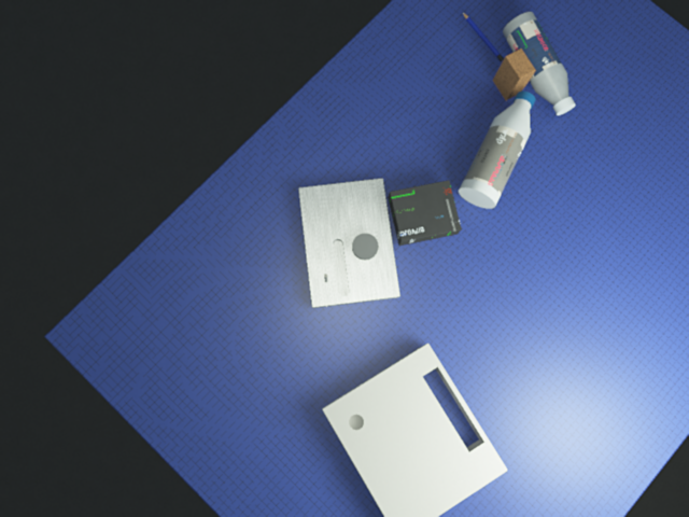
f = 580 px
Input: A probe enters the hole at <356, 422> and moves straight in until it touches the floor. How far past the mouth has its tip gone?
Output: 1.1cm
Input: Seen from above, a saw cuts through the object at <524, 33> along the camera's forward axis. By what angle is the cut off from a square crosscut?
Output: 66 deg
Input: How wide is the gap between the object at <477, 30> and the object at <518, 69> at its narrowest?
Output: 2.1cm
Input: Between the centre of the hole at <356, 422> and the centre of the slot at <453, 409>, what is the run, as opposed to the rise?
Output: 13.7cm
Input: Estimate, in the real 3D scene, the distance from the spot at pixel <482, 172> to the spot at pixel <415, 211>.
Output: 11.4cm
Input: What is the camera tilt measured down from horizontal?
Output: 79 deg
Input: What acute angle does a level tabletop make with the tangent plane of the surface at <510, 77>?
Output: 90 deg
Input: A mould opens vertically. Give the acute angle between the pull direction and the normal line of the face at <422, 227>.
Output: 0 deg
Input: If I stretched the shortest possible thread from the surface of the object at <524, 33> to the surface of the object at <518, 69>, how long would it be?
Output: 1.3cm
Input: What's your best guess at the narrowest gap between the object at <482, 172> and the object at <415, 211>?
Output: 1.2cm
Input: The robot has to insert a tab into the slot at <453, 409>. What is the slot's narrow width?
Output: 2.7cm
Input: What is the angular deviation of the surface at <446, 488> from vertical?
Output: 90 deg
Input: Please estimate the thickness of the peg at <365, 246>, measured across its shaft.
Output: 4.0cm
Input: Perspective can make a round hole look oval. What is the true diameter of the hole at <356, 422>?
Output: 2.1cm
